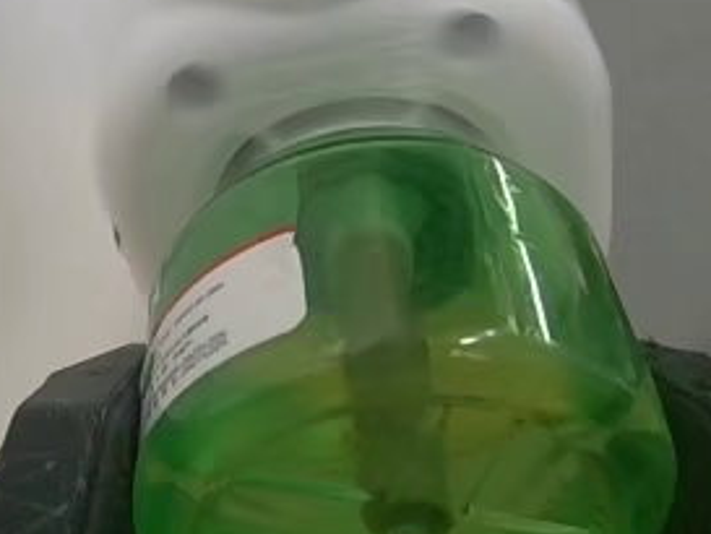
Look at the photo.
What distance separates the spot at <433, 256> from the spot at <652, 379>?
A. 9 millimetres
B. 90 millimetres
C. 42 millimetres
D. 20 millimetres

D

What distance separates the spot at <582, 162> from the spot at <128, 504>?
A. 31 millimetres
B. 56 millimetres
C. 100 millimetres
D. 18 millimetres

B

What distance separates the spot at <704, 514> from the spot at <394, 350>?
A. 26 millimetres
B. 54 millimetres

A

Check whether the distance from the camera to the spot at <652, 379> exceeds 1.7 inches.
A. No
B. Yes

B

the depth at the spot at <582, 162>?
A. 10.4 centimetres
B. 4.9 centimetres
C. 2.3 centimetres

A

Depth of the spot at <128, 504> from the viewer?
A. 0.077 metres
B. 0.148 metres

A

